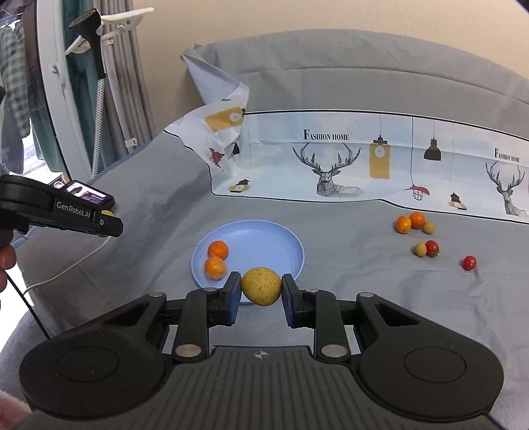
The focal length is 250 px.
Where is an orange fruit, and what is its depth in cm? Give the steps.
Location: (217, 248)
Edges: (208, 247), (228, 251)
Span in the image = sqrt((228 - 208)^2 + (251 - 247)^2) = 20 px
True span ≈ 3.6 cm
Distance = focal length * true span / span in the image = 250 * 3.6 / 20 = 45.0 cm
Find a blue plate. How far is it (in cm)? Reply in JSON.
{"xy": [256, 244], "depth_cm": 47.9}
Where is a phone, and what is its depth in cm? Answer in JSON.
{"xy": [78, 189], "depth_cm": 37.1}
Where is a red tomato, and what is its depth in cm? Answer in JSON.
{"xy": [469, 262], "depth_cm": 35.9}
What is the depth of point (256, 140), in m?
0.717
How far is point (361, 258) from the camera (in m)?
0.434
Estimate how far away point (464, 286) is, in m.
0.334
